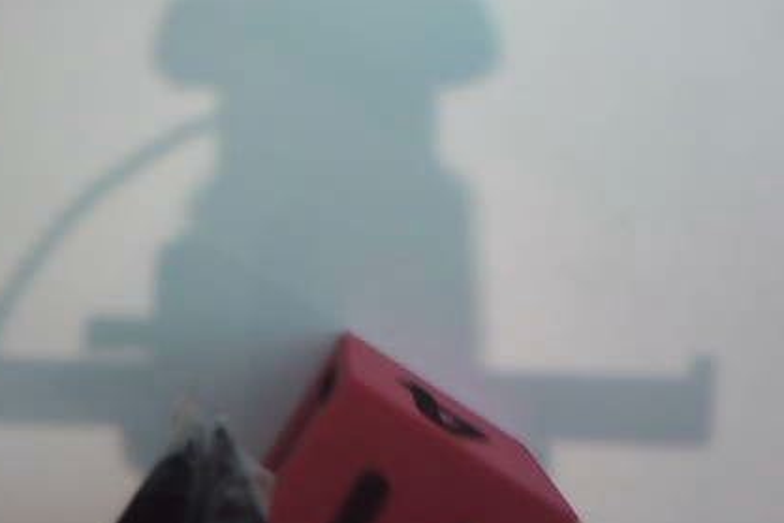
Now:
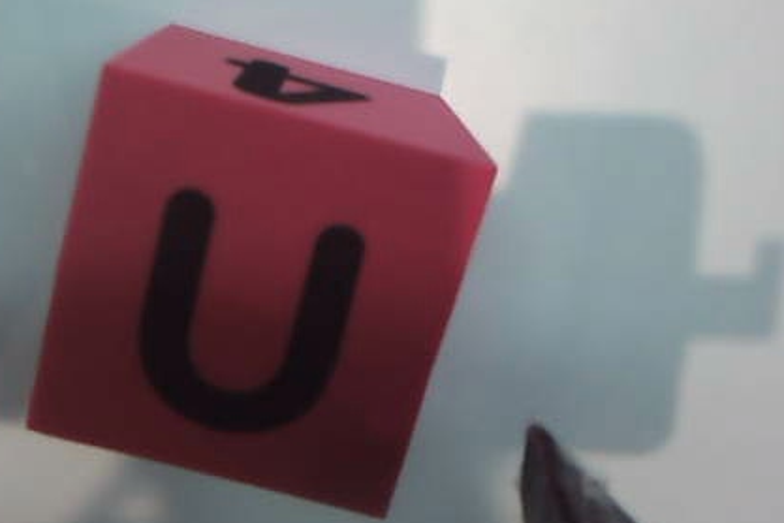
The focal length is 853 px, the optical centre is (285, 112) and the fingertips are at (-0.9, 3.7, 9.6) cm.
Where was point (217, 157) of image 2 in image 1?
[400, 456]
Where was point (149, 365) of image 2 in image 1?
out of view
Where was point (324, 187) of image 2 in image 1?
[464, 498]
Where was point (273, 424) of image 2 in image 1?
out of view
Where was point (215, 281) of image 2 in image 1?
out of view
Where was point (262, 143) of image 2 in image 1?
[432, 456]
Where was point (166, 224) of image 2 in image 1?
[353, 492]
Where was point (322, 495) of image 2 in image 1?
out of view
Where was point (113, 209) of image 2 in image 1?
[320, 470]
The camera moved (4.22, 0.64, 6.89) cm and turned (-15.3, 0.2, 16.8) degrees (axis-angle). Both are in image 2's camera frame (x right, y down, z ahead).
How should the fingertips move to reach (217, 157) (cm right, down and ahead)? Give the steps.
Same point in image 1: (400, 456)
Lens distortion: small
Without the rotation = (400, 456) rotated by (15.3, -0.2, -16.8) degrees = (447, 171)
Disparity in x = 447 − 217 = 230 px
Pixels from centre = 447 − 285 = 162 px
Depth = (focal length × move right − pixels from centre × move ahead) / disparity = (853 × 4.22 − 162 × 6.89) / 230 = (3599.66 − 1116.18) / 230 = 2483.48 / 230 = 10.8 cm
Right of the camera = (x − centre x) × depth / focal length = (217 − 285) × 10.8 / 853 = -0.9 cm
Down from the camera = (y − centre y) × depth / focal length = (157 − 112) × 10.8 / 853 = 0.6 cm
Offset = (right, down, depth) − fingertips = (-0.9, 0.6, 10.8) − (-0.9, 3.7, 9.6) = (0.0, -3.1, 1.2) cm
Would closing now pinch that exact spot? no
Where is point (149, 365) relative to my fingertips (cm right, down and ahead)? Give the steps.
Same point in image 1: out of view, so can't triangulate
Estimated depth ≈ 11.4 cm
Right of the camera = (x − centre x) × depth / focal length = (149 − 285) × 11.4 / 853 = -1.8 cm
Down from the camera = (y − centre y) × depth / focal length = (365 − 112) × 11.4 / 853 = 3.4 cm
Offset = (right, down, depth) − fingertips = (-1.8, 3.4, 11.4) − (-0.9, 3.7, 9.6) = (-0.9, -0.3, 1.8) cm
Would closing now pinch that exact spot? no
